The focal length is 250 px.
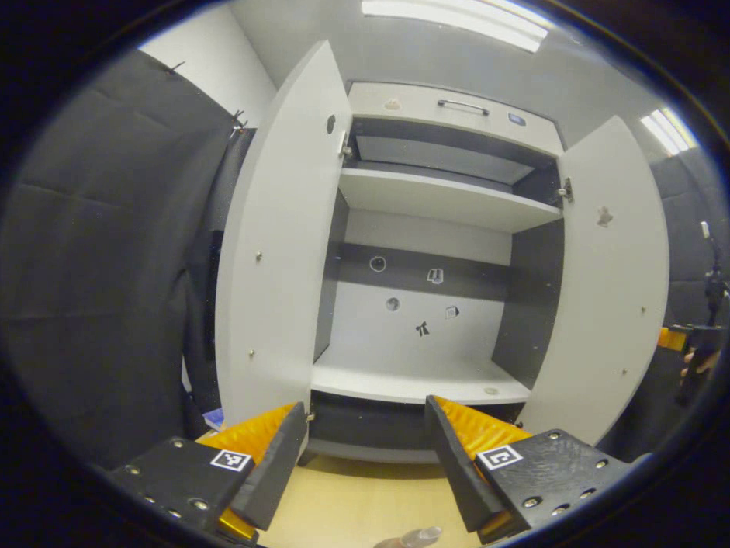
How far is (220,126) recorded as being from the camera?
915mm

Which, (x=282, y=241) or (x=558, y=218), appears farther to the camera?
(x=558, y=218)

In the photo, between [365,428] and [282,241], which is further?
[365,428]

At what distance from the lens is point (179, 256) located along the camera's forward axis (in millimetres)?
813

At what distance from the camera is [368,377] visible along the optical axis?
504 millimetres

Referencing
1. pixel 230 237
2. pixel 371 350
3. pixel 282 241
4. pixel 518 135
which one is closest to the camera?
pixel 230 237

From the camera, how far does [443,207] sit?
21.53 inches

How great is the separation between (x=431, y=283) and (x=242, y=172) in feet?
1.94

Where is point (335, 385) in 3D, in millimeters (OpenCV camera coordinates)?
(-57, 248, 439)

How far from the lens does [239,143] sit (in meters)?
1.00

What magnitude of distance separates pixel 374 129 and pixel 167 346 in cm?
109.0

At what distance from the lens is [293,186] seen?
0.822 ft

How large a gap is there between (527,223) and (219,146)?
4.452ft

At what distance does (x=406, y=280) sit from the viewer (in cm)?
67.6

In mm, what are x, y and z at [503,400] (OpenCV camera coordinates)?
(298, 302, 401)

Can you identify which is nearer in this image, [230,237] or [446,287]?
[230,237]

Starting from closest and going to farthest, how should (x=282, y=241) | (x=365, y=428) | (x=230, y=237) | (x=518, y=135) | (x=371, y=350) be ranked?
(x=230, y=237) < (x=282, y=241) < (x=518, y=135) < (x=365, y=428) < (x=371, y=350)

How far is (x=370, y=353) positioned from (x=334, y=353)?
0.11 m

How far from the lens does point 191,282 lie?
860 mm

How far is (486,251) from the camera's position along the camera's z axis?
2.182 feet

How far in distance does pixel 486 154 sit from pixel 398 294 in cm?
48.8

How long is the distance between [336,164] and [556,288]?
522 mm

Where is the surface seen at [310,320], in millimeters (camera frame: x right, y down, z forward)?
(-88, 86, 388)
